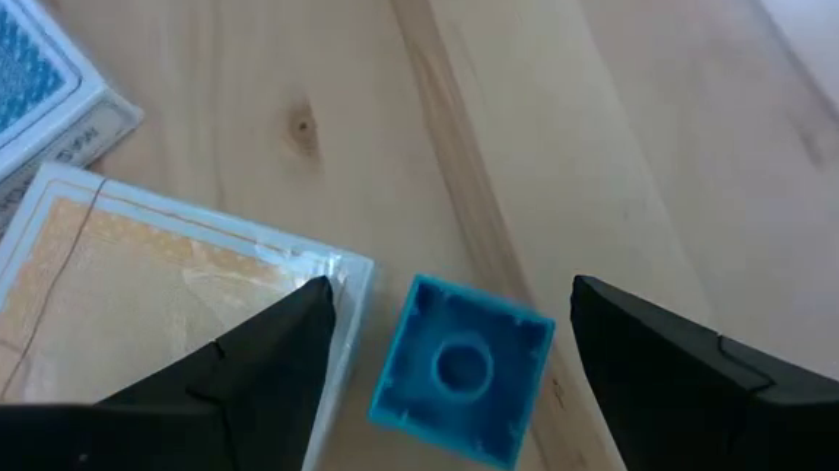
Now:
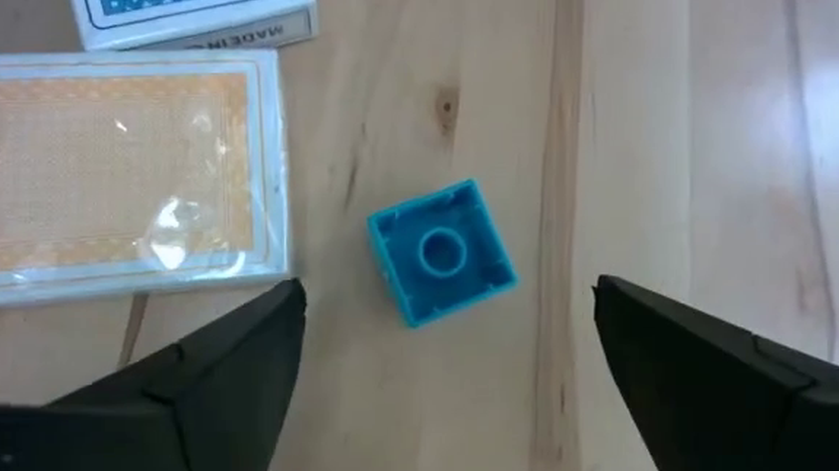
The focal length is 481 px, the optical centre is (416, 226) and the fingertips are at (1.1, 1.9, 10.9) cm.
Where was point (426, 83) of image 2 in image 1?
[273, 115]
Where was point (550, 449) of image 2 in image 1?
[568, 459]
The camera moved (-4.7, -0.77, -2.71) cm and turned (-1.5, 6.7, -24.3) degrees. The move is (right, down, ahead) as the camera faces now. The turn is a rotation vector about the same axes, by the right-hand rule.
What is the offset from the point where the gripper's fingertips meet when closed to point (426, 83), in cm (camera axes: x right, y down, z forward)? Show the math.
Match in image 1: (273, 115)
Lens distortion: small
Corrected for the turn = (273, 115) rotated by (1.5, -6.7, 24.3) degrees = (275, 34)
Disparity in x = 275 - 426 = -151 px
Pixels from centre = 275 - 416 = -141 px
Depth = (focal length × move right - pixels from centre × move ahead) / disparity = (481 × (-4.7) - (-141) × (-2.71)) / (-151) = (-2260.7 - 382.11) / (-151) = -2642.81 / (-151) = 17.5 cm
Right of the camera = (x - centre x) × depth / focal length = (426 - 416) × 17.5 / 481 = 0.4 cm
Down from the camera = (y - centre y) × depth / focal length = (83 - 226) × 17.5 / 481 = -5.2 cm
Offset = (right, down, depth) - fingertips = (0.4, -5.2, 17.5) - (1.1, 1.9, 10.9) = (-0.7, -7.1, 6.6) cm
Between the fingers? no
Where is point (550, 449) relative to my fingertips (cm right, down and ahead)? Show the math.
Match in image 1: (568, 459)
Lens distortion: small
Corrected for the turn = (568, 459) rotated by (1.5, -6.7, 24.3) degrees = (406, 469)
Disparity in x = 406 - 550 = -144 px
Pixels from centre = 406 - 416 = -10 px
Depth = (focal length × move right - pixels from centre × move ahead) / disparity = (481 × (-4.7) - (-10) × (-2.71)) / (-144) = (-2260.7 - 27.1) / (-144) = -2287.8 / (-144) = 15.9 cm
Right of the camera = (x - centre x) × depth / focal length = (550 - 416) × 15.9 / 481 = 4.4 cm
Down from the camera = (y - centre y) × depth / focal length = (449 - 226) × 15.9 / 481 = 7.4 cm
Offset = (right, down, depth) - fingertips = (4.4, 7.4, 15.9) - (1.1, 1.9, 10.9) = (3.3, 5.5, 5.0) cm
Between the fingers? no
